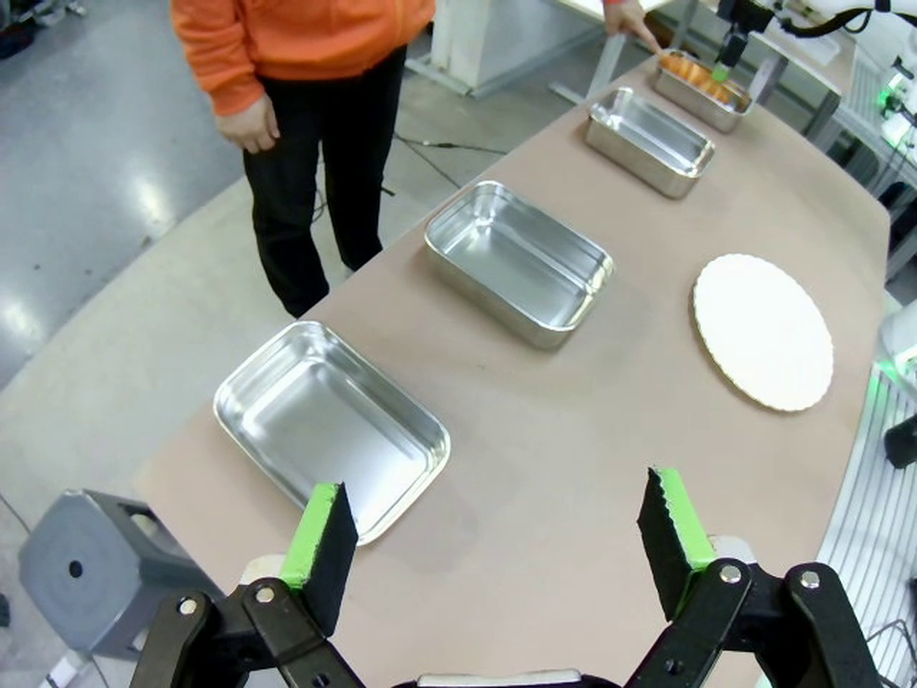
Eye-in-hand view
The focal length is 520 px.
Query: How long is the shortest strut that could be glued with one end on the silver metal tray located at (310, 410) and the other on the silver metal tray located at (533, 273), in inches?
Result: 5
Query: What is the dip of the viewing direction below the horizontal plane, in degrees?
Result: 61
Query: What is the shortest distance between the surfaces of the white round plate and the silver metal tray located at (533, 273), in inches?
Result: 5
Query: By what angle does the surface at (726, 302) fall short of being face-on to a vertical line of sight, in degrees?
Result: 4
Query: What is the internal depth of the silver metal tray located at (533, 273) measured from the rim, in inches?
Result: 2
